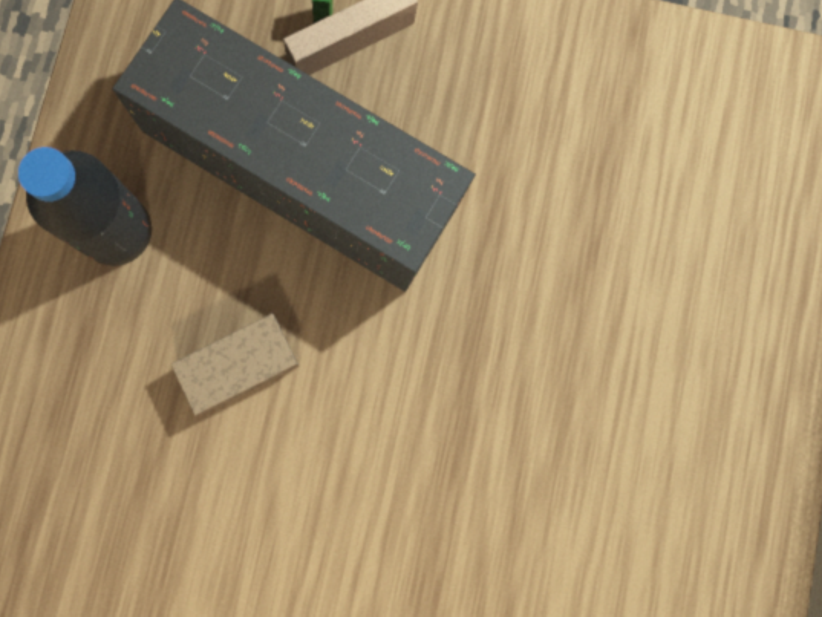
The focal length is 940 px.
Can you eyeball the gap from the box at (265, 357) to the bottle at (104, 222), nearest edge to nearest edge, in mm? 88
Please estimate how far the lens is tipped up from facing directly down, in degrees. 8
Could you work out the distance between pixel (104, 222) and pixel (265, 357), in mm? 154
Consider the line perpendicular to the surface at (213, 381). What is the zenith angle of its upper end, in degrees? 0
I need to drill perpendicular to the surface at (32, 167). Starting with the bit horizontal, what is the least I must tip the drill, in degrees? 90
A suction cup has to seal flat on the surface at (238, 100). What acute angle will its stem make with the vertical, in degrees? 0
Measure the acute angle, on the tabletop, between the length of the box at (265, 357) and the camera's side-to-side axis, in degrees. 27
